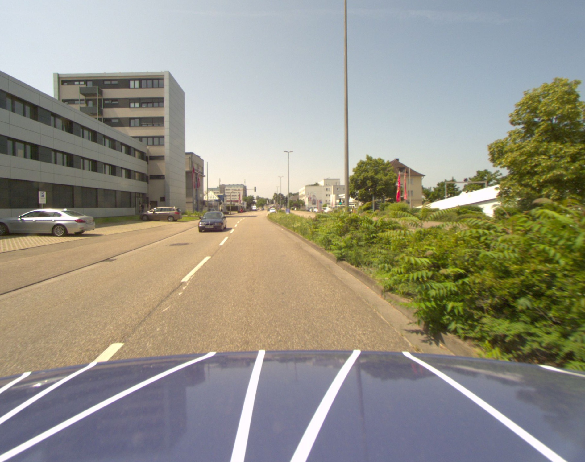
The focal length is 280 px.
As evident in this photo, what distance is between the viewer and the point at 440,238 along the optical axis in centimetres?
436

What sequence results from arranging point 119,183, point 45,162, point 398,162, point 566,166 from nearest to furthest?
point 566,166
point 45,162
point 119,183
point 398,162

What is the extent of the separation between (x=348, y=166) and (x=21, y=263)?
11348 mm

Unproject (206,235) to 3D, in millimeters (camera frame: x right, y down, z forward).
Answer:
(-5500, 255, 17185)

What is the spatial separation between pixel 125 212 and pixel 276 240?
30.5 m

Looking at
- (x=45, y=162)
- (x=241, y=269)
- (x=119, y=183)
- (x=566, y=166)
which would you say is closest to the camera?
(x=241, y=269)

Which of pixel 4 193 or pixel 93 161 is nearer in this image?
pixel 4 193

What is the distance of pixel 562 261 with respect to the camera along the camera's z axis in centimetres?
261

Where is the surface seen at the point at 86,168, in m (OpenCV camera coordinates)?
(-23.89, -7.12, 29.50)

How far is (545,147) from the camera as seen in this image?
1741cm

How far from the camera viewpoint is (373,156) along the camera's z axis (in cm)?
4844

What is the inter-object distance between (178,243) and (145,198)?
33.5m

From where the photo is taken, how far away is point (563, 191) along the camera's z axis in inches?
657

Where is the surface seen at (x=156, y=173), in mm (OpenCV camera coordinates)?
(-23219, -9720, 44549)

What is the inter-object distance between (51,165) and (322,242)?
26458 millimetres

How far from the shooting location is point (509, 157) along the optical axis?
1819 cm

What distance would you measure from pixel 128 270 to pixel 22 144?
24.3m

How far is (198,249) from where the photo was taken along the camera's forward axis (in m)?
11.5

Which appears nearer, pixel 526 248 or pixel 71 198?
pixel 526 248

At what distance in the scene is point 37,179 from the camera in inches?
816

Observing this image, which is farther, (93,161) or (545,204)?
(93,161)

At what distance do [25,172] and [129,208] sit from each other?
16686 millimetres

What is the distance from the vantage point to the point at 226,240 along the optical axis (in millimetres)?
14256
